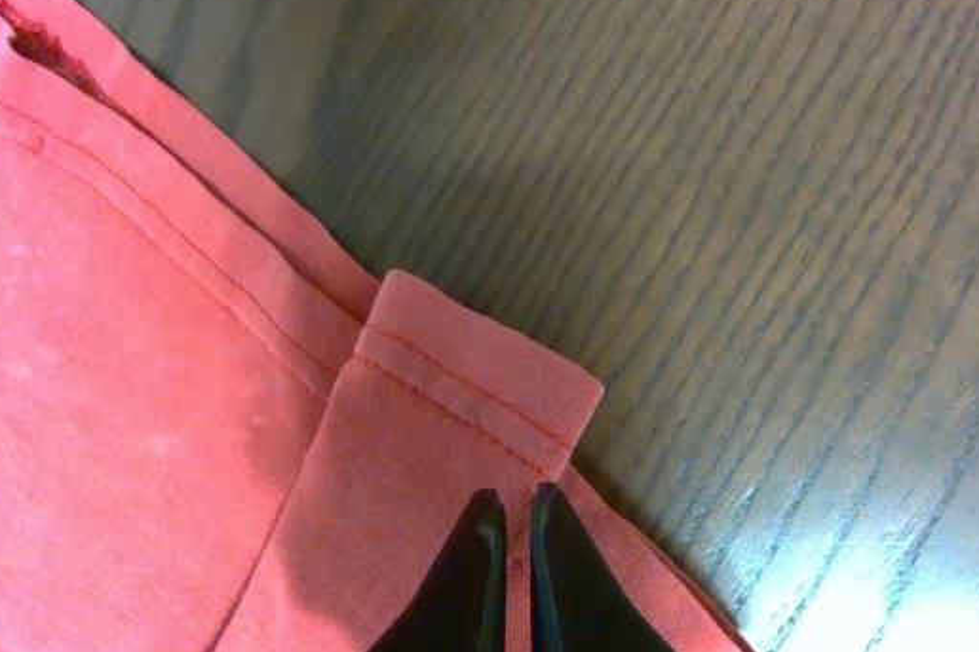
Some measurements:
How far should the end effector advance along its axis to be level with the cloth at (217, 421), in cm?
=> About 4.7 cm
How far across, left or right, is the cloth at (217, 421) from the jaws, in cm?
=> Left: 6.9 cm
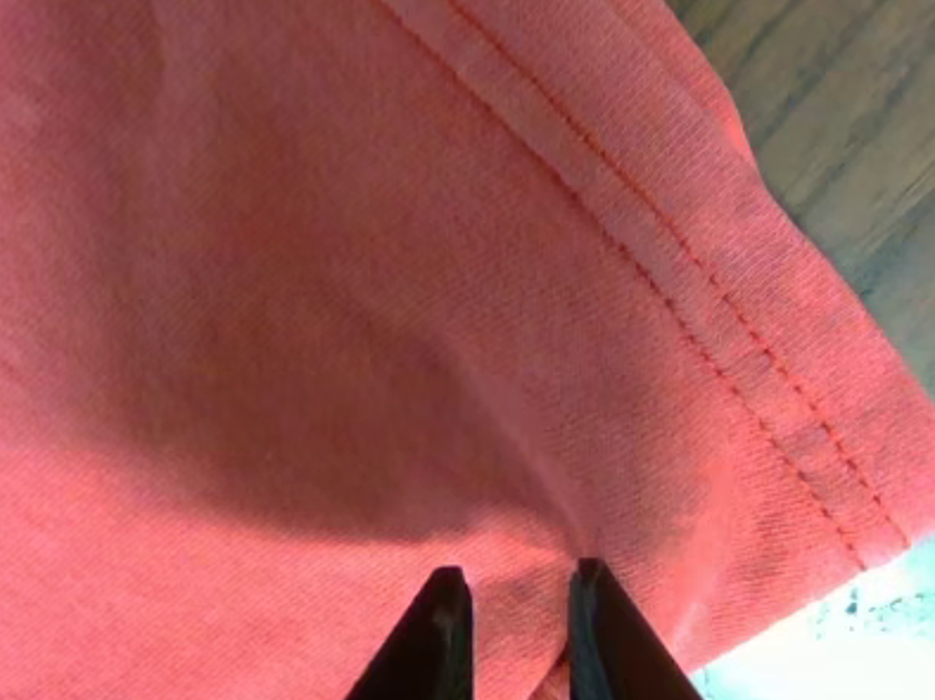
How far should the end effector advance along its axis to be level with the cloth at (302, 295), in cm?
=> About 2.1 cm
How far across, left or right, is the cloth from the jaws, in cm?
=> Left: 2.7 cm
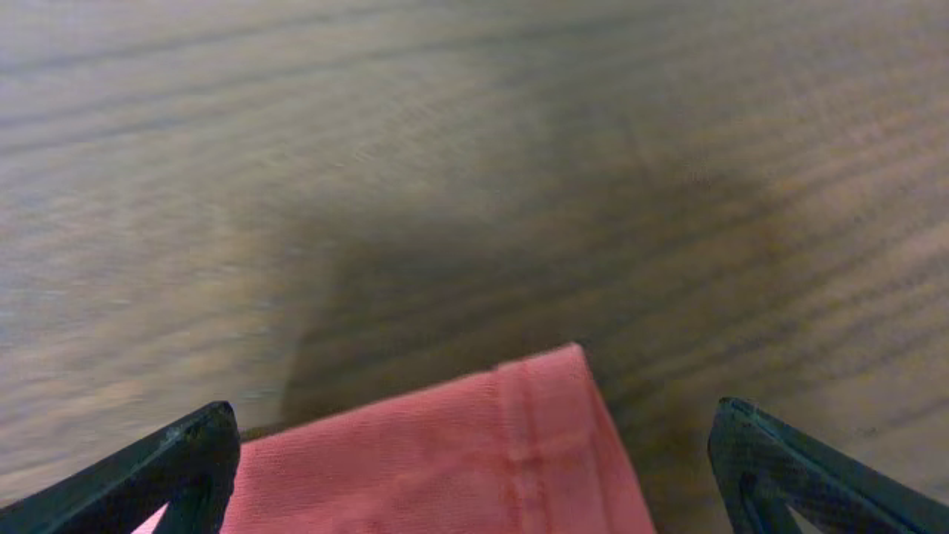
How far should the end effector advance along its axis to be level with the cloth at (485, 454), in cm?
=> About 0.8 cm
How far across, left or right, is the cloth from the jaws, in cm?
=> Right: 0.4 cm
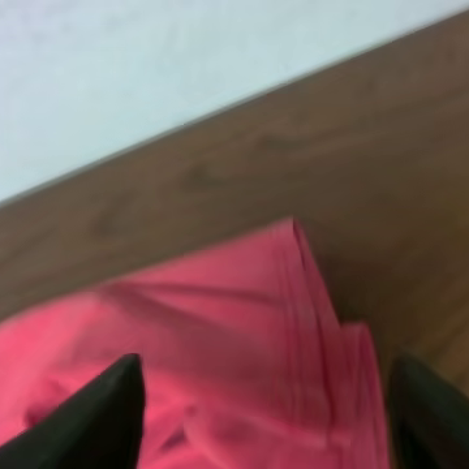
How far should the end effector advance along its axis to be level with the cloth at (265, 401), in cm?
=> About 10.6 cm
